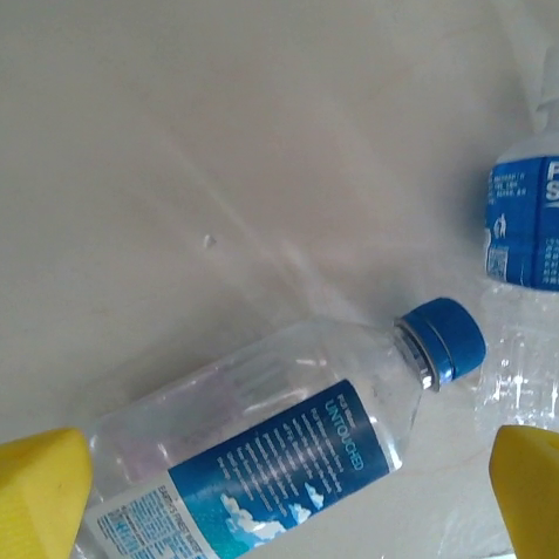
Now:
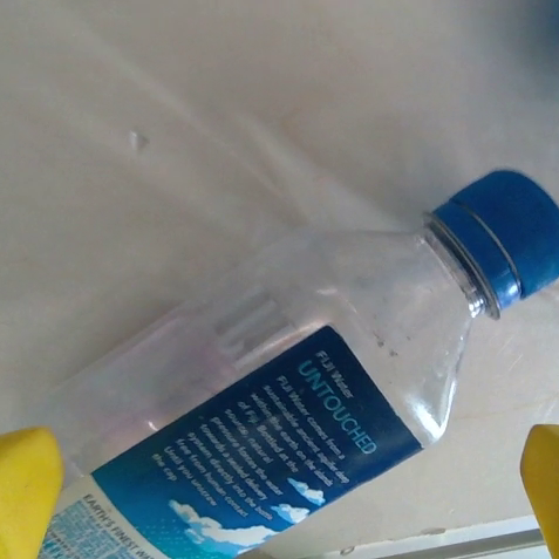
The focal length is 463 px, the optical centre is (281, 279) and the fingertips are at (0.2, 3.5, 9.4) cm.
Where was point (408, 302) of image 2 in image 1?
[388, 372]
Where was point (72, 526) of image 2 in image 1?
[143, 511]
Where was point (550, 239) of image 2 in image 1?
[471, 343]
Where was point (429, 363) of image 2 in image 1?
[400, 413]
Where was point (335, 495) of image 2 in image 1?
[330, 501]
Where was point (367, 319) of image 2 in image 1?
[368, 378]
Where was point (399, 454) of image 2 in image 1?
[375, 473]
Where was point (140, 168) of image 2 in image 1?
[205, 259]
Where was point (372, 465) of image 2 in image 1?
[357, 480]
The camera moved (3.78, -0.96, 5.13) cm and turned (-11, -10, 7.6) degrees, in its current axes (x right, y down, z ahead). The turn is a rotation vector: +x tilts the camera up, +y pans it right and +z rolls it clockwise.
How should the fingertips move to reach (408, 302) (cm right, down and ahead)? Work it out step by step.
Same point in image 1: (388, 372)
Lens distortion: small
Without the rotation = (388, 372) rotated by (11, 10, -7.6) degrees = (481, 264)
Shift in x = 481 - 408 = 73 px
Pixels from centre = 481 - 281 = 200 px
Depth = (focal length * move right - pixels from centre * move ahead) / shift = (463 * 3.78 - 200 * 5.13) / 73 = (1750.14 - 1026) / 73 = 724.14 / 73 = 9.9 cm
Right of the camera = (x - centre x) * depth / focal length = (408 - 281) * 9.9 / 463 = 2.7 cm
Down from the camera = (y - centre y) * depth / focal length = (302 - 279) * 9.9 / 463 = 0.5 cm
Offset = (right, down, depth) - fingertips = (2.7, 0.5, 9.9) - (0.2, 3.5, 9.4) = (2.5, -3.0, 0.5) cm
Between the fingers? no
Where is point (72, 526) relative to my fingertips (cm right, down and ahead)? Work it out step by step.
Same point in image 1: (143, 511)
Lens distortion: small
Without the rotation = (143, 511) rotated by (11, 10, -7.6) degrees = (257, 413)
Shift in x = 257 - 72 = 185 px
Pixels from centre = 257 - 281 = -24 px
Depth = (focal length * move right - pixels from centre * move ahead) / shift = (463 * 3.78 - (-24) * 5.13) / 185 = (1750.14 - (-123.12)) / 185 = 1873.26 / 185 = 10.1 cm
Right of the camera = (x - centre x) * depth / focal length = (72 - 281) * 10.1 / 463 = -4.6 cm
Down from the camera = (y - centre y) * depth / focal length = (526 - 279) * 10.1 / 463 = 5.4 cm
Offset = (right, down, depth) - fingertips = (-4.6, 5.4, 10.1) - (0.2, 3.5, 9.4) = (-4.8, 1.9, 0.7) cm
Between the fingers? no
